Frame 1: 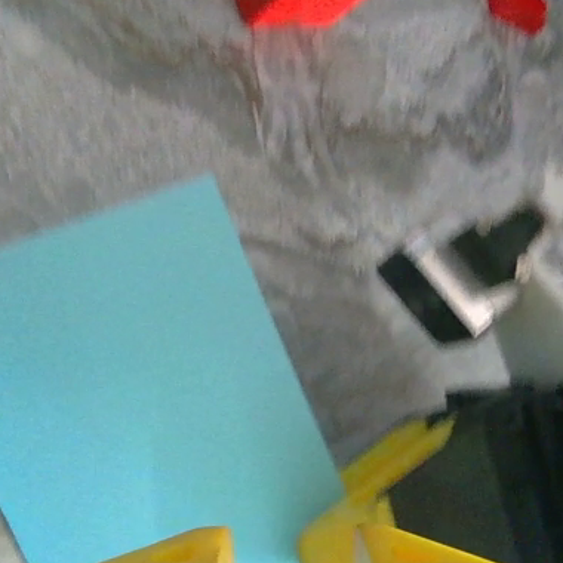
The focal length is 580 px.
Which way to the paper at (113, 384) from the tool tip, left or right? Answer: Left
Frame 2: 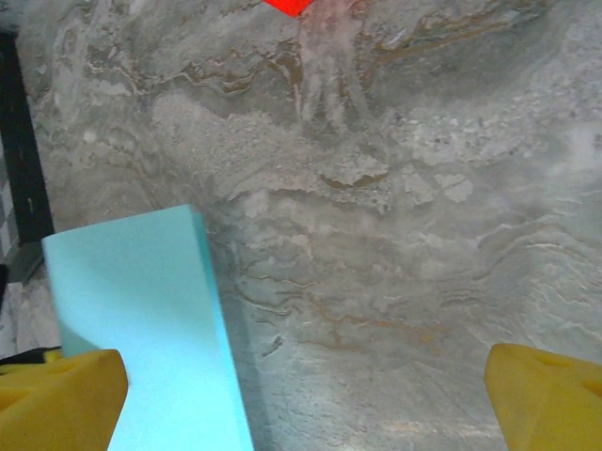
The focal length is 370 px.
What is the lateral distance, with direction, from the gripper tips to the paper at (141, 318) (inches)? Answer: 3.6 in to the left
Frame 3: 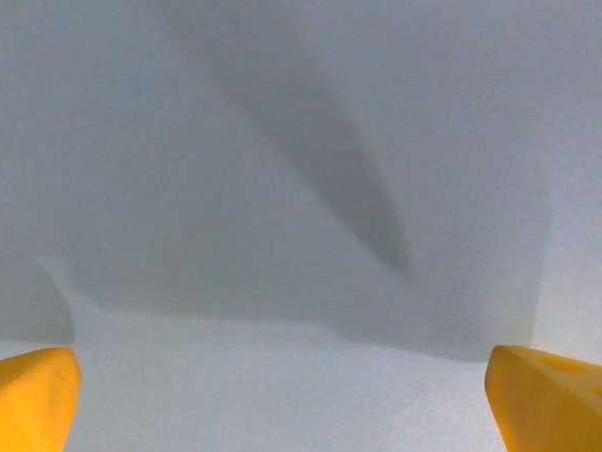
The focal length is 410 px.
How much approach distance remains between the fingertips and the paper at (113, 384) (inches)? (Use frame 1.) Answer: 3.9 in
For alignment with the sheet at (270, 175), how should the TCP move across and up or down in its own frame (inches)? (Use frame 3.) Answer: 0.1 in to the left / 1.7 in up
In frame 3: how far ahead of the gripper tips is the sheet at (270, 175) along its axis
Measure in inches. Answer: 0.5 in
